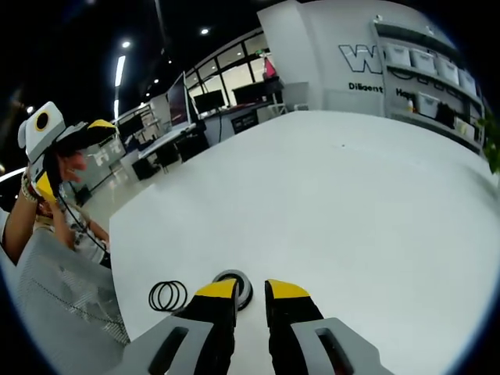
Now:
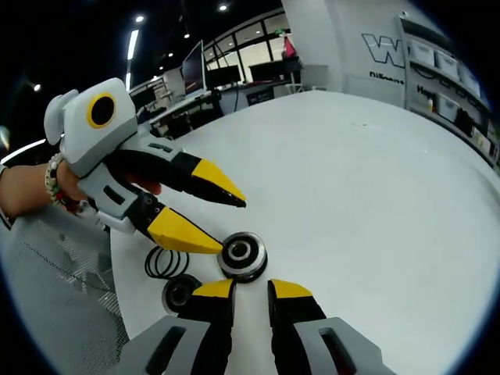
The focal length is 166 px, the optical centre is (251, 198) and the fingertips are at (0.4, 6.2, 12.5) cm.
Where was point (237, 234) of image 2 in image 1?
[227, 272]
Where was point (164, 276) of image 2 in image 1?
[167, 309]
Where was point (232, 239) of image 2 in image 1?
[223, 276]
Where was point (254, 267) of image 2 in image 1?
[241, 298]
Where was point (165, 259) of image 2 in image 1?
[166, 294]
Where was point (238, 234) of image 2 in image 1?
[229, 272]
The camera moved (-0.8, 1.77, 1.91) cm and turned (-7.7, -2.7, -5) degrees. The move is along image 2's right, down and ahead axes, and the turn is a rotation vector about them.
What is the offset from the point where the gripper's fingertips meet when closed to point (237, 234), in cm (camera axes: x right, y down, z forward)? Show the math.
In image 1: (227, 272)
Lens distortion: too large to triangulate
Depth by eye ≈ 14.3 cm
Right of the camera = (x − centre x) × depth / focal length = (237 − 251) × 14.3 / 166 = -1.2 cm
Down from the camera = (y − centre y) × depth / focal length = (234 − 198) × 14.3 / 166 = 3.1 cm
From the fingertips = (right, down, depth) − fingertips = (-1.2, 3.1, 14.3) − (0.4, 6.2, 12.5) = (-1.6, -3.1, 1.8) cm
Would the fingertips close on that exact spot? no
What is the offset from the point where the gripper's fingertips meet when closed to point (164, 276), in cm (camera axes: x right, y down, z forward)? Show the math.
In image 1: (167, 309)
Lens distortion: too large to triangulate
Depth by eye ≈ 14.3 cm
Right of the camera ≈ -9.2 cm
Down from the camera ≈ 8.3 cm
From the fingertips = (right, down, depth) − fingertips = (-9.2, 8.3, 14.3) − (0.4, 6.2, 12.5) = (-9.6, 2.1, 1.8) cm
Would the fingertips close on that exact spot? no
